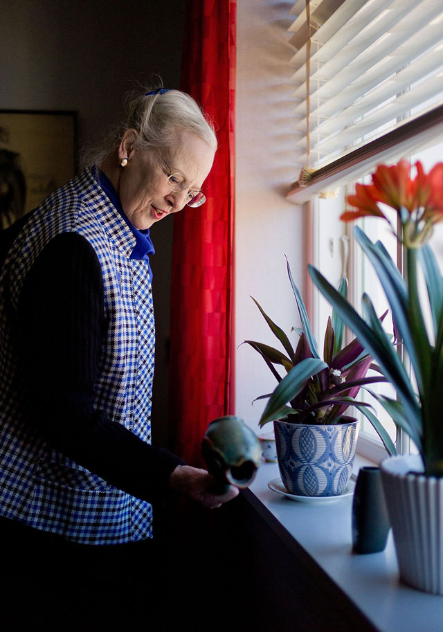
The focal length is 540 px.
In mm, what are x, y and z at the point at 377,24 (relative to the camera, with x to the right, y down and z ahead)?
(328, -612, 1132)

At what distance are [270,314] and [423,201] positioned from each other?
103 cm

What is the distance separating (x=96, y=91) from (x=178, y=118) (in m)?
1.64

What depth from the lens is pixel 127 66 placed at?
2541mm

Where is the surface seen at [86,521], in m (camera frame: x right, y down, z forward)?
(-0.25, 0.39, 1.01)

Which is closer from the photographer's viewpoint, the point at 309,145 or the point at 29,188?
the point at 309,145

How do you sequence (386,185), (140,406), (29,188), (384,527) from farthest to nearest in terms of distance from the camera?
(29,188)
(140,406)
(384,527)
(386,185)

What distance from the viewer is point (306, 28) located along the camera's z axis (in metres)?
1.46

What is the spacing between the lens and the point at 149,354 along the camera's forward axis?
1.14 meters

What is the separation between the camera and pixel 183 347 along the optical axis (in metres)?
1.60

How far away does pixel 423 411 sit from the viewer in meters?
0.68

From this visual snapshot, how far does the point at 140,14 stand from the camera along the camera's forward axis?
2.54m

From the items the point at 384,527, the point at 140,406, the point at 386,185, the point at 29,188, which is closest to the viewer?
the point at 386,185

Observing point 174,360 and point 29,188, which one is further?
point 29,188

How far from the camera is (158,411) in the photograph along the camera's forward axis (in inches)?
99.7

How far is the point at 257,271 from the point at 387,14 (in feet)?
2.42

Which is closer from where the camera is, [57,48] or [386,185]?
[386,185]

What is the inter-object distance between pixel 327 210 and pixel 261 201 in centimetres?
20

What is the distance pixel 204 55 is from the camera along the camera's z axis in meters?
1.53

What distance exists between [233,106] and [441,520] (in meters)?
1.19

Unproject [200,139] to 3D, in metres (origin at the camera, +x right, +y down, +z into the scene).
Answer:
(-0.04, -0.37, 1.14)

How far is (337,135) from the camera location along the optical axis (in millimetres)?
1340

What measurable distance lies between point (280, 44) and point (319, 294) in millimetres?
751
